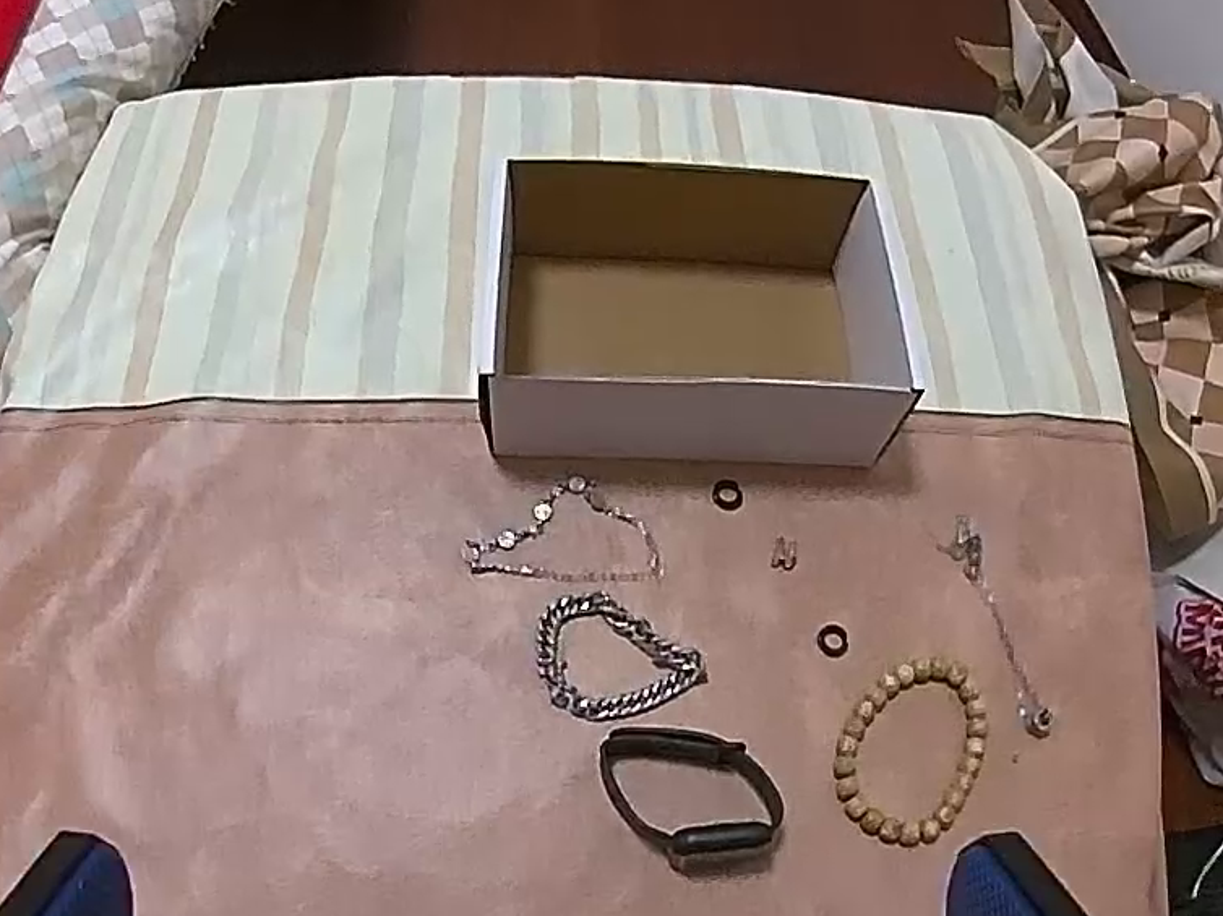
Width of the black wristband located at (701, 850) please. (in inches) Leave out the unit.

2.7

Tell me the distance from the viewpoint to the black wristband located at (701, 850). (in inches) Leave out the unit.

14.4

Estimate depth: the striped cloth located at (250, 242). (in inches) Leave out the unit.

19.0

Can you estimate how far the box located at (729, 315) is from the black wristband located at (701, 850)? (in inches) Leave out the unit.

9.8

